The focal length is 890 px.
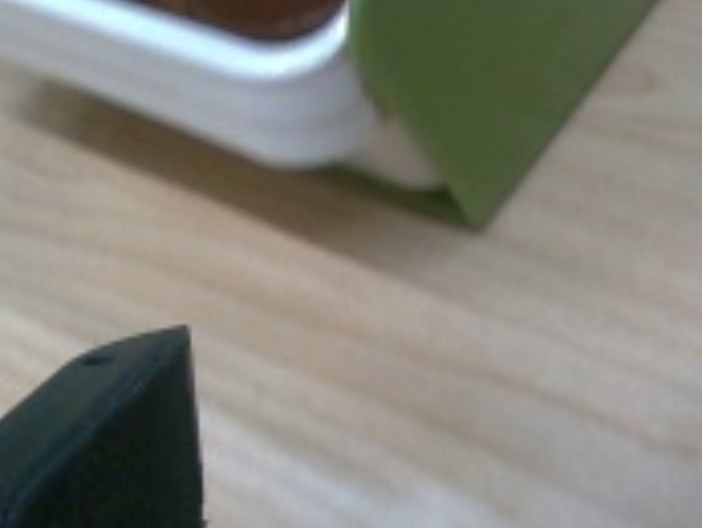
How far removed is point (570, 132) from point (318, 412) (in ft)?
0.30

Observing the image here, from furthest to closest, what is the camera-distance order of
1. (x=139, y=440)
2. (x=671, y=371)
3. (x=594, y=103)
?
(x=594, y=103) > (x=671, y=371) > (x=139, y=440)

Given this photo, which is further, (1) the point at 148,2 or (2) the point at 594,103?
(2) the point at 594,103

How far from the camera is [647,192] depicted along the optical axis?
0.627ft

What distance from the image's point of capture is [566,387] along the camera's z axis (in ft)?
0.53

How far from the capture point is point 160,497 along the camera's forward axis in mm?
83

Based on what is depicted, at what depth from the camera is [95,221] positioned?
0.21 m

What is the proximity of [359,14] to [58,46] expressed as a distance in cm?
6.3

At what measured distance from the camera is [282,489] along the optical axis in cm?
15.8

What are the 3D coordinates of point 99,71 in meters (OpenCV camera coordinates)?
(-0.043, -0.033, 0.164)

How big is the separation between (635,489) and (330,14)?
0.09 meters

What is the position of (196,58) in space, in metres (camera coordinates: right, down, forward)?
(-0.023, -0.031, 0.140)

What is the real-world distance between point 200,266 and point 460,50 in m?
0.08

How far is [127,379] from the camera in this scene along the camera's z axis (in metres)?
0.08

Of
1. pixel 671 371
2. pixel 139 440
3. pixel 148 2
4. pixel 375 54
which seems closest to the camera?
pixel 139 440

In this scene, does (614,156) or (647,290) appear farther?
(614,156)

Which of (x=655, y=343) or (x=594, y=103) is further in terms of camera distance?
(x=594, y=103)

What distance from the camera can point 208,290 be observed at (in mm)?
194

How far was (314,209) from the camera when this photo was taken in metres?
0.20

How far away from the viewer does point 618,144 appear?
0.666 feet

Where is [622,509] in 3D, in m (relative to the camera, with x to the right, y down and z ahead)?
(0.046, 0.042, 0.143)

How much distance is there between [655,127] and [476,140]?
56 millimetres

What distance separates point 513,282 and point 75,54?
0.302 ft
